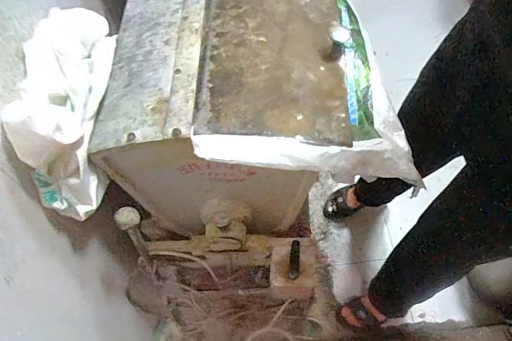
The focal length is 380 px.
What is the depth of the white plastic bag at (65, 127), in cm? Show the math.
Opposite edges: (77, 7), (65, 216)
True size ≈ 33.6 cm
Size in the image = √((77 − 65)² + (216 − 7)²) = 209 px
Distance = focal length × true size / size in the image = 380 × 33.6 / 209 = 61.1 cm
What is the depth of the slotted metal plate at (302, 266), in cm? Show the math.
Opposite edges: (295, 238), (295, 287)
True size ≈ 10.1 cm
Size in the image = 287 − 238 = 49 px
Distance = focal length × true size / size in the image = 380 × 10.1 / 49 = 78.3 cm
